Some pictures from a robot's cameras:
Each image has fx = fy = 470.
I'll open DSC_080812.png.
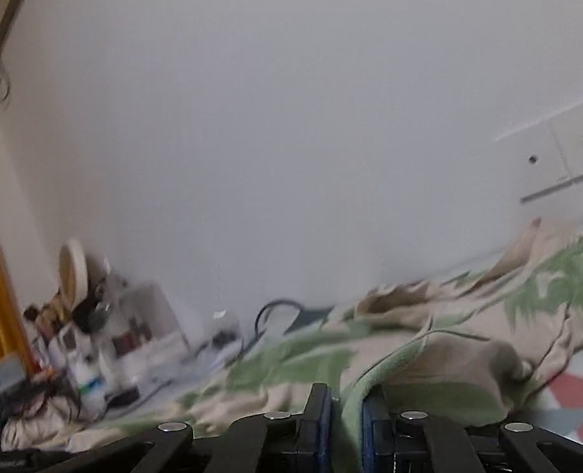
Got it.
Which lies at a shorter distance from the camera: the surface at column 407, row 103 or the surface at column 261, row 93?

The surface at column 407, row 103.

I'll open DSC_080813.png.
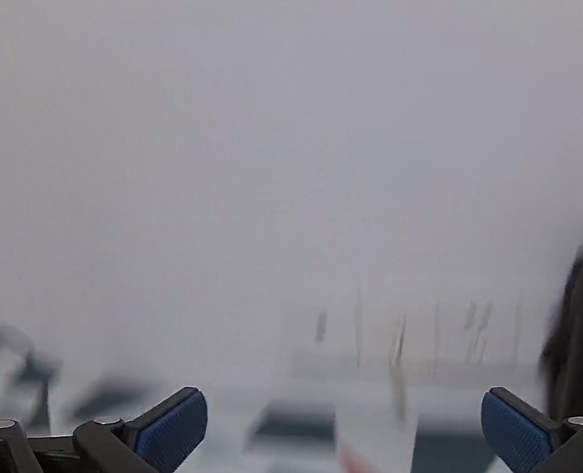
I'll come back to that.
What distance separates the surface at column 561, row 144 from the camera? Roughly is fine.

Approximately 41 cm.

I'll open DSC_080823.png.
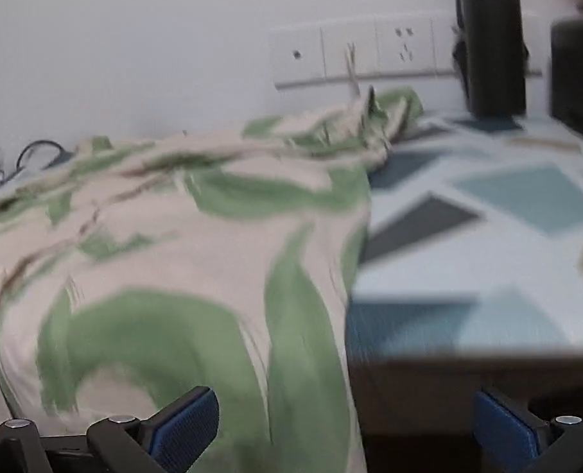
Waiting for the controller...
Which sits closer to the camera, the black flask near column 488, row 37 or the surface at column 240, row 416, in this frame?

The surface at column 240, row 416.

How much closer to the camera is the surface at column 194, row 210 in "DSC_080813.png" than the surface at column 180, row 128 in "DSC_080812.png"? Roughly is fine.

46 cm.

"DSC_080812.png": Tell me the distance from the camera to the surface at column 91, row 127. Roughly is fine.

Approximately 125 cm.

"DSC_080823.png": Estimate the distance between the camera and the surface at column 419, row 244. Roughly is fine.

Approximately 25 cm.

